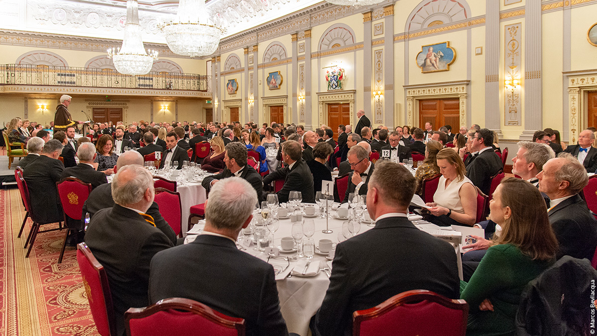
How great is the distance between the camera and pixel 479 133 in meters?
5.45

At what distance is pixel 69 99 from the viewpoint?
33.1ft

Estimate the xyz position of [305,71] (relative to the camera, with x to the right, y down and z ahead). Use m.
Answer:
(0.29, -3.87, 16.55)

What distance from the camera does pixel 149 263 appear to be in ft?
7.07

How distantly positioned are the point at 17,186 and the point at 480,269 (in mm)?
10886

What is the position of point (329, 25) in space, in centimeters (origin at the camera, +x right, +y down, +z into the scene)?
(114, -531, 1541)

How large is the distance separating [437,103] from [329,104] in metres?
4.69

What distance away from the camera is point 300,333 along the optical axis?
7.50ft

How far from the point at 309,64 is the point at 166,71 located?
11.2 metres

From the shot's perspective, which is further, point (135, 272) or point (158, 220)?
point (158, 220)

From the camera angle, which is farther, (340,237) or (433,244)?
(340,237)

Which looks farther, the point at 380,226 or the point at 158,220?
the point at 158,220

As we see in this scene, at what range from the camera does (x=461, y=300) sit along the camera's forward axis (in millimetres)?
1644

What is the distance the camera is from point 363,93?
14242 millimetres

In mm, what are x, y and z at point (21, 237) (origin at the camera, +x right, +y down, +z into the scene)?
(-3903, 975, 5820)

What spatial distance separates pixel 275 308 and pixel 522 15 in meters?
11.2

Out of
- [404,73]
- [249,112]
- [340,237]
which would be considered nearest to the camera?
[340,237]

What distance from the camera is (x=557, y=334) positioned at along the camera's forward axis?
171 cm

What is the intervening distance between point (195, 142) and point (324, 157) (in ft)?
17.5

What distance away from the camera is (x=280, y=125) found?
14.6m

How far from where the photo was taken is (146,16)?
23.0m

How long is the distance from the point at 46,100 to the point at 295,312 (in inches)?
935

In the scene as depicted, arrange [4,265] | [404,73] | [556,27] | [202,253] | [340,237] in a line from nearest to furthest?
[202,253]
[340,237]
[4,265]
[556,27]
[404,73]
